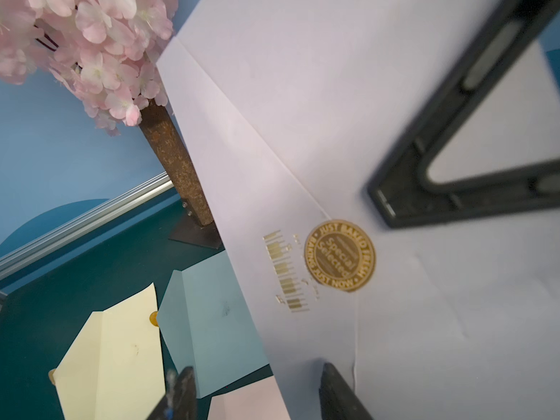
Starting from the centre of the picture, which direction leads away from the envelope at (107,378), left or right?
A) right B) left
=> A
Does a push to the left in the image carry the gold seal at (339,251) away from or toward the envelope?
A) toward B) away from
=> A
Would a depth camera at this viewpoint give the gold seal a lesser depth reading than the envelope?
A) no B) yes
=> B
